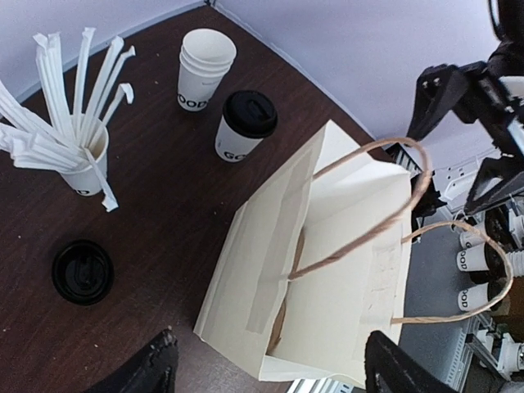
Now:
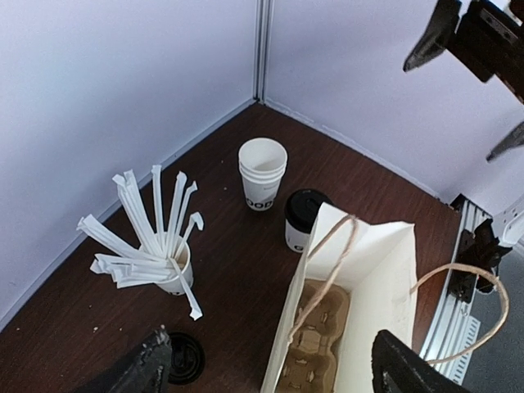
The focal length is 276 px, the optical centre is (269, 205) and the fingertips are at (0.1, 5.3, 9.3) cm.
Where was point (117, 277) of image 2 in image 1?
[16, 151]
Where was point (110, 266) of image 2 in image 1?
[10, 136]
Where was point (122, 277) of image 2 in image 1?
[22, 151]
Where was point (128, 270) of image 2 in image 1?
[31, 141]
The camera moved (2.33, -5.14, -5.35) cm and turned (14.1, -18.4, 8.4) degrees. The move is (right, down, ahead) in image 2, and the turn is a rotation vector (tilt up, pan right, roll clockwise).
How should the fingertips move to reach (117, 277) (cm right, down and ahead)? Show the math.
Match in image 1: (16, 151)
Lens distortion: too large to triangulate
Depth by eye ≈ 26.0 cm
Right of the camera ≈ -16.4 cm
Down from the camera ≈ 7.9 cm
Offset = (right, down, depth) - fingertips = (-16.4, 7.9, 26.0) - (0.1, 5.3, 9.3) = (-16.5, 2.6, 16.7) cm
Would the fingertips close on that exact spot? no
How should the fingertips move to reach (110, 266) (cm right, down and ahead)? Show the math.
Match in image 1: (10, 136)
Lens distortion: too large to triangulate
Depth by eye ≈ 26.8 cm
Right of the camera ≈ -17.7 cm
Down from the camera ≈ 6.8 cm
Offset = (right, down, depth) - fingertips = (-17.7, 6.8, 26.8) - (0.1, 5.3, 9.3) = (-17.8, 1.5, 17.5) cm
Would the fingertips close on that exact spot? no
